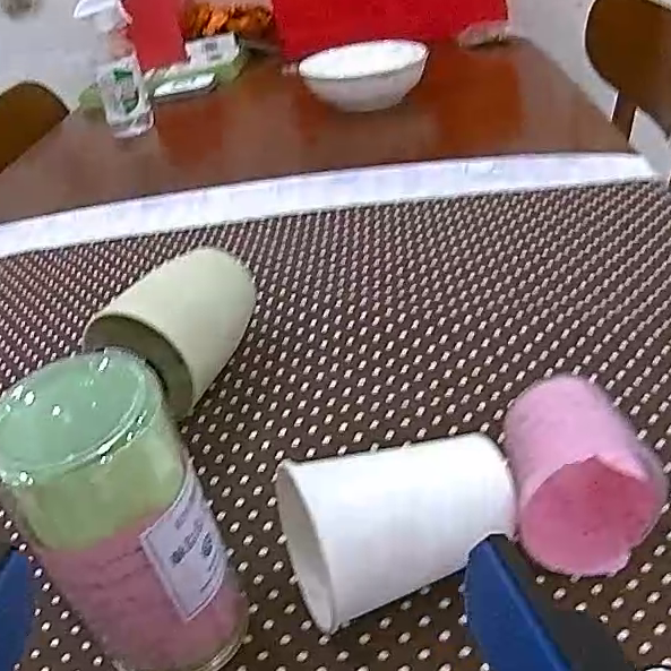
> Estimate how far the pink cup near (587, 481) lies from the white paper cup near (373, 527) in the physical scene. Report lengths in centimeters.
8.9
> How about the white paper cup near (373, 527), does it exceed 3.3 centimetres across? (yes/no)
yes
> What distance is the white bowl near (355, 78) from the camera at, in centimeters?
77.4
> Compute the depth of the pink cup near (587, 481) in camera coordinates. Report lengths in centimeters.
25.1
